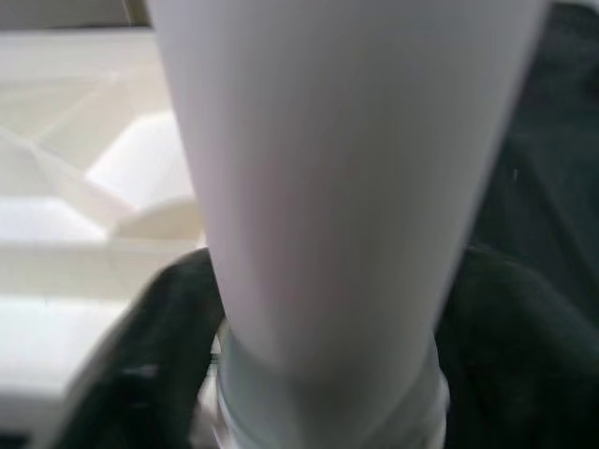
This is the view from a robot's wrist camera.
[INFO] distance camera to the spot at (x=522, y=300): 6.2 cm.
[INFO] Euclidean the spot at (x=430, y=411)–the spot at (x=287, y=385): 2.8 cm.
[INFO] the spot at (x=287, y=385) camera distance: 6.2 cm.
